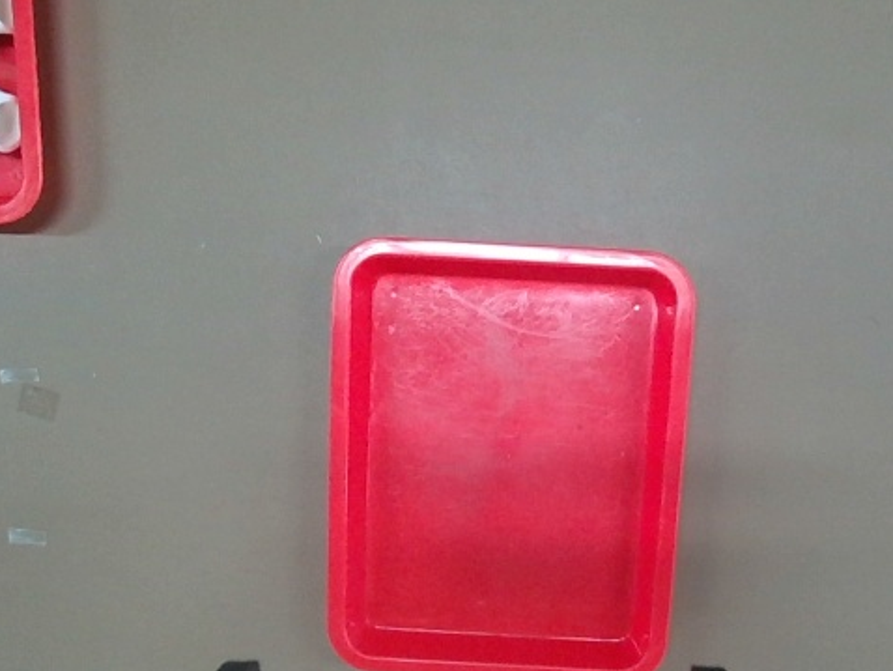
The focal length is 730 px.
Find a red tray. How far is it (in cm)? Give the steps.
Position in the image: (348, 456)
Endpoints: (330, 453), (682, 471)
Size in pixels = √((682 − 330)² + (471 − 453)²) = 352 px
Physical size ≈ 26.7 cm
Distance from the camera = focal length × physical size ÷ size in pixels = 730 × 26.7 ÷ 352 = 55.4 cm
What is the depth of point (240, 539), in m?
0.584
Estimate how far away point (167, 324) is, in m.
0.563
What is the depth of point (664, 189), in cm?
54.5
